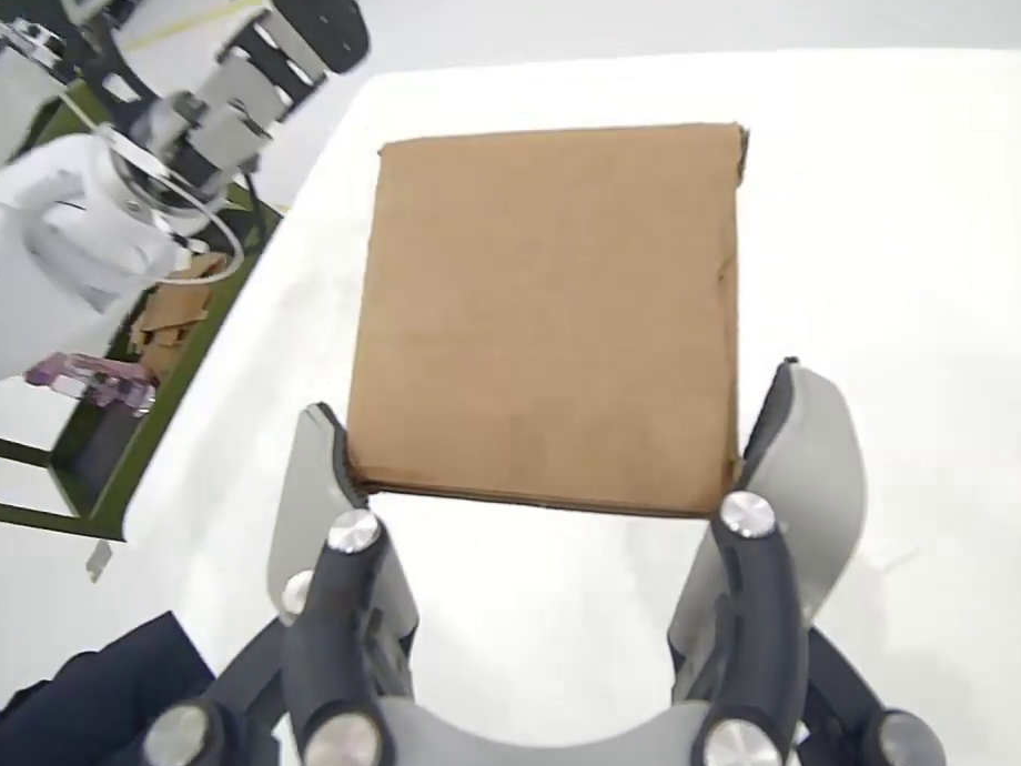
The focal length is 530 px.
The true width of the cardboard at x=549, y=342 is 2.9 inches.
